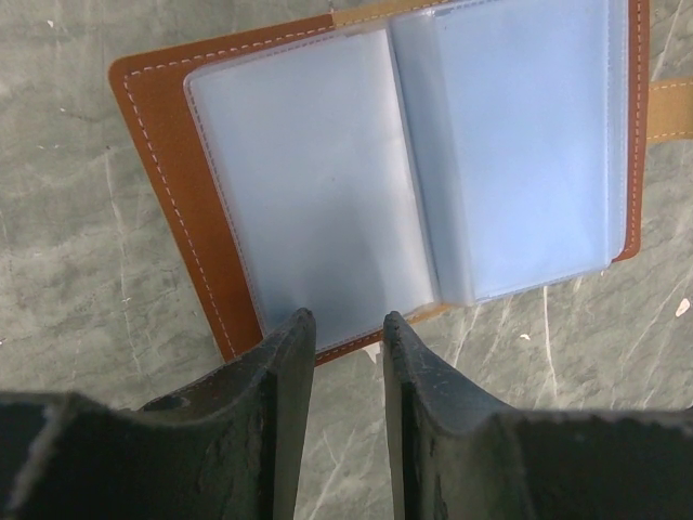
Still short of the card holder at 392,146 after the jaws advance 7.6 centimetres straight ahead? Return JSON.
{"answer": false}
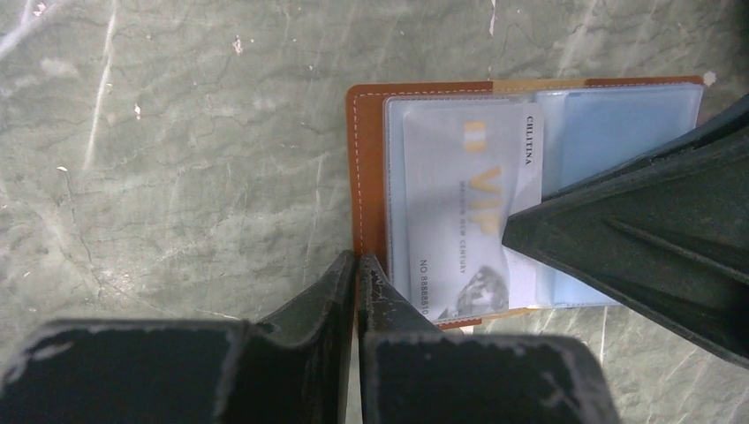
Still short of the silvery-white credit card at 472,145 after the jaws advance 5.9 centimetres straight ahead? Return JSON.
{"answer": false}
